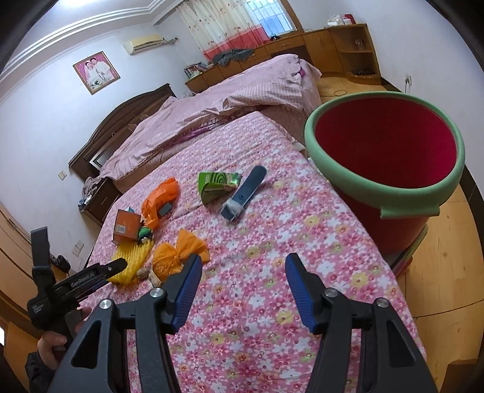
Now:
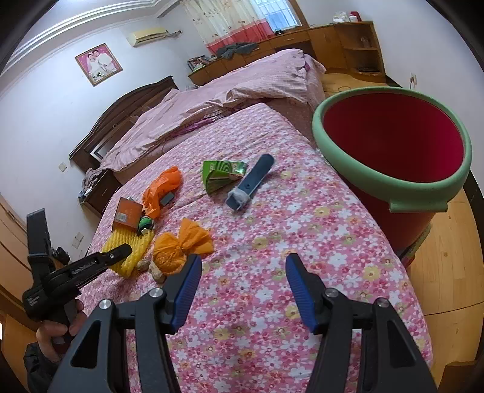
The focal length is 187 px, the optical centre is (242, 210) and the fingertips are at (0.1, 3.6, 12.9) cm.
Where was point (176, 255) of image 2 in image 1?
[174, 264]
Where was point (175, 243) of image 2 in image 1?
[173, 253]
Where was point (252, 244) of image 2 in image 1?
[245, 253]
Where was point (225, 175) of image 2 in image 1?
[219, 187]
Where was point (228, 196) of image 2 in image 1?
[223, 207]
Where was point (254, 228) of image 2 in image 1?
[248, 238]
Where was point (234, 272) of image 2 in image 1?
[228, 280]
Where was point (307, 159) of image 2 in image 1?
[299, 169]
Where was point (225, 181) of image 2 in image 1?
[220, 192]
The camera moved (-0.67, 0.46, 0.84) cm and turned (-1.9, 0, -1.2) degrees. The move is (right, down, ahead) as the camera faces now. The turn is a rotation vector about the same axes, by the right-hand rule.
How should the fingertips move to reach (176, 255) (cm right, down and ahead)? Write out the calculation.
Same point in image 1: (174, 264)
Lens distortion: small
Without the rotation = (174, 264) rotated by (1.9, 0, 1.2) degrees = (174, 256)
Shift in x = 174 - 176 = -2 px, too small to triangulate
Depth by eye: about 18.0 cm
Right of the camera: about -6.9 cm
Down from the camera: about 4.7 cm
Offset = (right, down, depth) - fingertips = (-6.9, 4.7, 18.0) - (0.1, 3.6, 12.9) = (-7.0, 1.1, 5.1) cm
Between the fingers? no
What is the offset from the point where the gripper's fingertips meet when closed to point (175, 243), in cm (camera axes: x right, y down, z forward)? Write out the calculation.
Same point in image 1: (173, 253)
Lens distortion: small
Without the rotation = (173, 253) rotated by (1.9, 0, 1.2) degrees = (173, 245)
Shift in x = 173 - 175 = -2 px, too small to triangulate
Depth by eye: about 18.9 cm
Right of the camera: about -7.2 cm
Down from the camera: about 3.6 cm
Offset = (right, down, depth) - fingertips = (-7.2, 3.6, 18.9) - (0.1, 3.6, 12.9) = (-7.3, 0.0, 6.0) cm
Between the fingers? no
